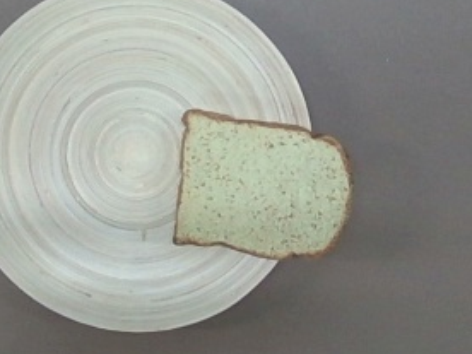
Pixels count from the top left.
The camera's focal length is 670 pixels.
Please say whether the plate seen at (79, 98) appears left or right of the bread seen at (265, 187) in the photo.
Left
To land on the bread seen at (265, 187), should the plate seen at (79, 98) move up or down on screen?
Down
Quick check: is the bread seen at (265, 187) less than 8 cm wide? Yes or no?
No
